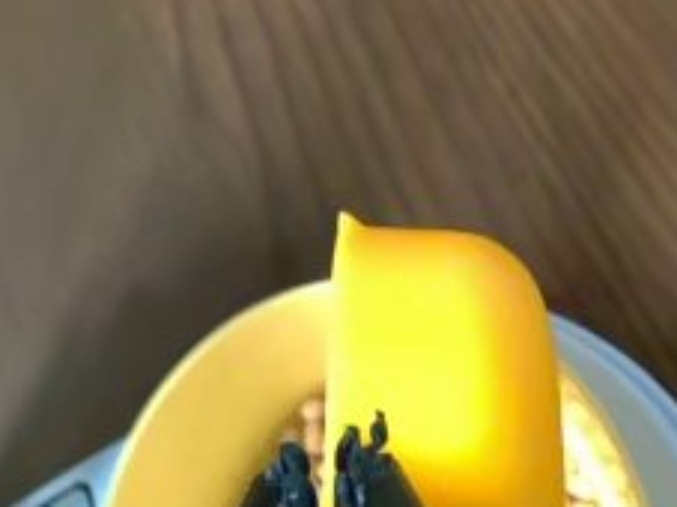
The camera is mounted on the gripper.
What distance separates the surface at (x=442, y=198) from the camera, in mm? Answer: The depth is 303mm.
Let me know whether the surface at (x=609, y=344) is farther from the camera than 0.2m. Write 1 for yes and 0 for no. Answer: 1
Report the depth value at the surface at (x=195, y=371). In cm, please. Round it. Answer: It's about 22cm away.
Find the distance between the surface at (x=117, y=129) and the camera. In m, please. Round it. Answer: I'd estimate 0.36m.
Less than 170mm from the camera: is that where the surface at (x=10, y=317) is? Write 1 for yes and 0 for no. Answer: 0
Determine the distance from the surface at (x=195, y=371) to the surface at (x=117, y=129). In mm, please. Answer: It's about 167mm.
